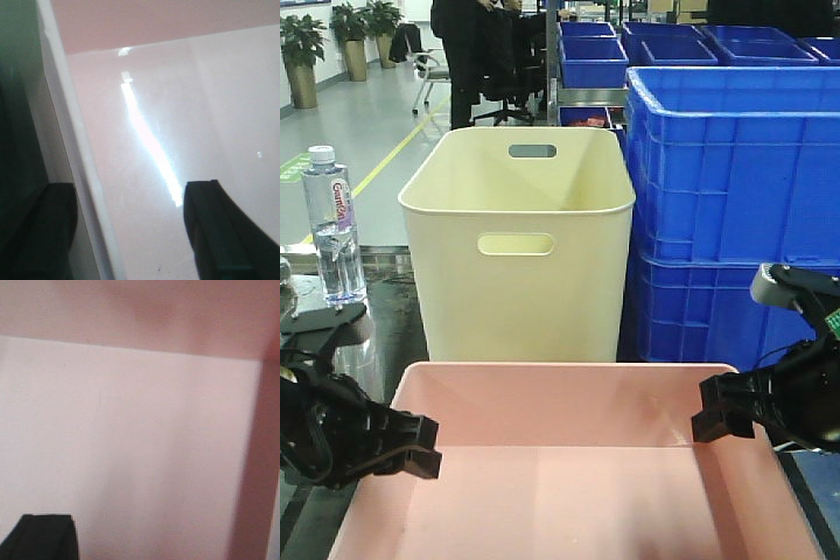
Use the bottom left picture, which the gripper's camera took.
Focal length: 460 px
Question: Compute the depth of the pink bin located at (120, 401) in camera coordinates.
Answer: 25.5 cm

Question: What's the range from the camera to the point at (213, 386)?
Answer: 23.8 cm

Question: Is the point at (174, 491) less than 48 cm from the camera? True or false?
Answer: True

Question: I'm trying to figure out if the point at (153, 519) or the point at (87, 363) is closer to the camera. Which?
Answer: The point at (153, 519)

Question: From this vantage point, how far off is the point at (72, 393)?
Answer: 26.7 cm

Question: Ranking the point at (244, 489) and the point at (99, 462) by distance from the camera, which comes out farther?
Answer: The point at (99, 462)

